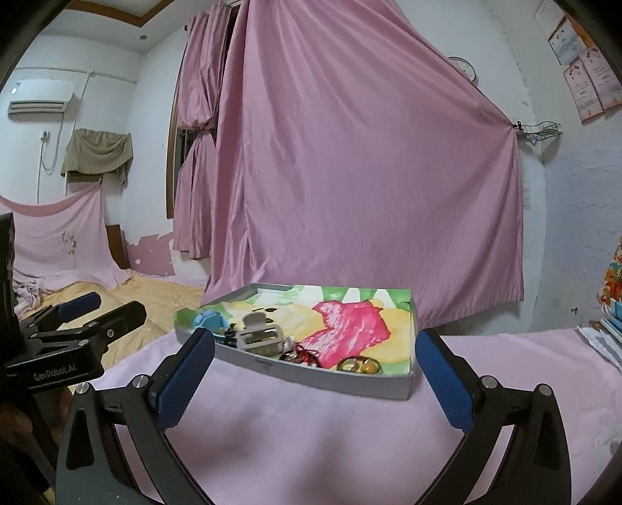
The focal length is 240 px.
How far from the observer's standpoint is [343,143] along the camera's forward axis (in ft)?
3.37

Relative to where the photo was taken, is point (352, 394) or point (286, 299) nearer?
point (352, 394)

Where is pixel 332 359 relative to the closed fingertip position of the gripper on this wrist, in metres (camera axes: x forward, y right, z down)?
(0.165, 0.025, 0.091)

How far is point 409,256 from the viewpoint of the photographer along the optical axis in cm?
100.8

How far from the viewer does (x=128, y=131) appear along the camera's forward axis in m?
1.76

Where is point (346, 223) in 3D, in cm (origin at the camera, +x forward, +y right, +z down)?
(106.9, 15.4, -17.6)

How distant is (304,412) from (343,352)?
119 millimetres

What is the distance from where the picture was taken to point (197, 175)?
143.6 cm

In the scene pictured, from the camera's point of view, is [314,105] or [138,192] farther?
[138,192]

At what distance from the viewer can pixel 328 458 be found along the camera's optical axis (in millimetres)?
148

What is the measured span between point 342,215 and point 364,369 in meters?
0.90

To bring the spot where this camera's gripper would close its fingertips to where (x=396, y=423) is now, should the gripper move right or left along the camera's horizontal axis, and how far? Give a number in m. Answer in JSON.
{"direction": "right", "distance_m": 0.079}

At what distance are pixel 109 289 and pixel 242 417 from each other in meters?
2.09

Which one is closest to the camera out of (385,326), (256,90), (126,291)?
(385,326)

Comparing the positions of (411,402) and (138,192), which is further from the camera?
(138,192)

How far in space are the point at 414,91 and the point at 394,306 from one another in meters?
1.06

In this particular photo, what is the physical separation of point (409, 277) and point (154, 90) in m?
2.78

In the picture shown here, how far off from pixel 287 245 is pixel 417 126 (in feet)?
2.75

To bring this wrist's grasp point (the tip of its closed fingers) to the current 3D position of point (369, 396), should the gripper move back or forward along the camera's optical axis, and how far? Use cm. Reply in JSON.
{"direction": "forward", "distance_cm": 9.1}

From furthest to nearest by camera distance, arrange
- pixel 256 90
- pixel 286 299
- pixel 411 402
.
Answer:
pixel 256 90
pixel 286 299
pixel 411 402

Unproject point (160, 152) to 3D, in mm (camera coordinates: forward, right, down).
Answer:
(1607, -1317, -947)

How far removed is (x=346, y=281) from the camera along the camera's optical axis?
3.545 feet

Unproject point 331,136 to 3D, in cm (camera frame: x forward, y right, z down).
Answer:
(103.8, 9.1, -60.7)

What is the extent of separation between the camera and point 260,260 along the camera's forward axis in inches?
42.77

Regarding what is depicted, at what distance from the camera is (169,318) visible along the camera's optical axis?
109.6 cm

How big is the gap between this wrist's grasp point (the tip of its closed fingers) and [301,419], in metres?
0.14

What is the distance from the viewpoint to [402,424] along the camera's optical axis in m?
0.18
